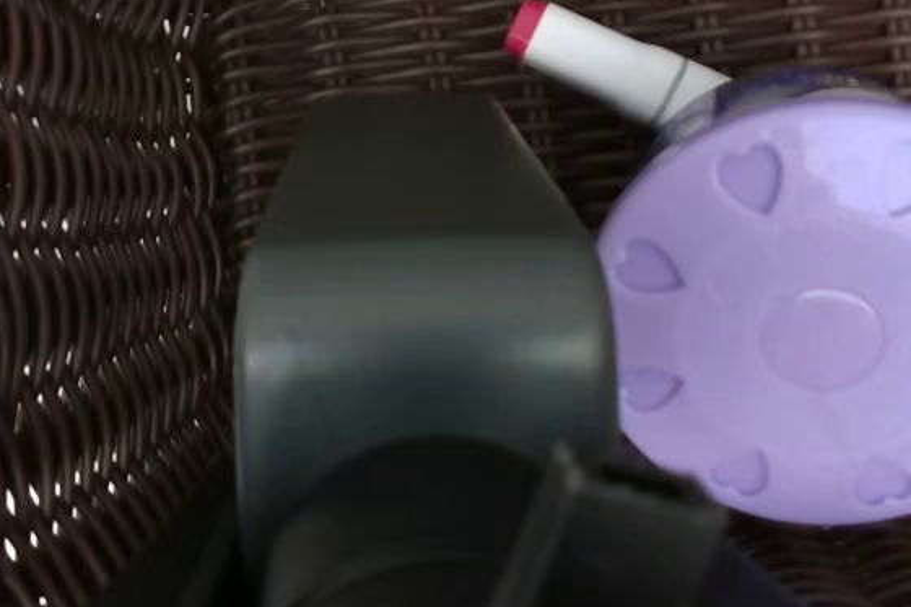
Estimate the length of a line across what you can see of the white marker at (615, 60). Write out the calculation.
Real size ≈ 1.5 cm
Endpoints: (599, 98), (627, 36)
Apparent size = √((627 - 599)² + (98 - 36)²) = 68 px
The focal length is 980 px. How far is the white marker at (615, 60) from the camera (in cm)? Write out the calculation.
Distance = focal length × real size / apparent size = 980 × 1.5 / 68 = 21.6 cm
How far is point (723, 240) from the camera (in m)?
0.16
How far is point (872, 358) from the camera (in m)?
0.16
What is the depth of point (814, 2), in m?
0.23
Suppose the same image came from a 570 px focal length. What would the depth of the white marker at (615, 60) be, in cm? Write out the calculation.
Distance = focal length × real size / apparent size = 570 × 1.5 / 68 = 12.6 cm
